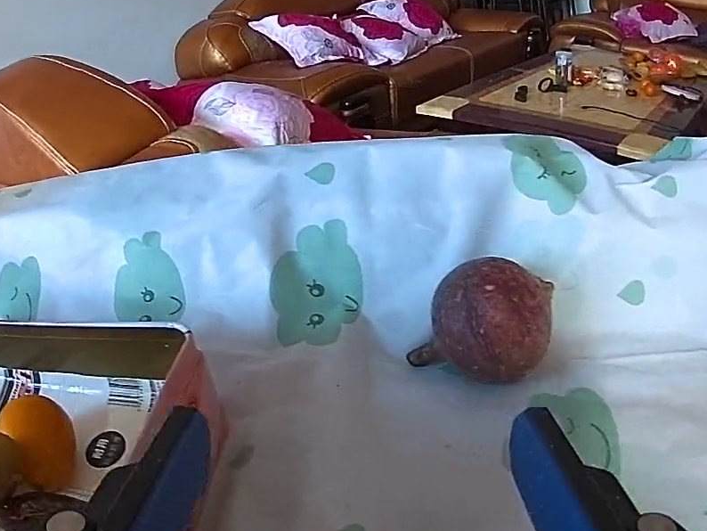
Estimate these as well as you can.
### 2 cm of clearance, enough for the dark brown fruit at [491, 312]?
No

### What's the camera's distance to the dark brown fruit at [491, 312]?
19.4 cm

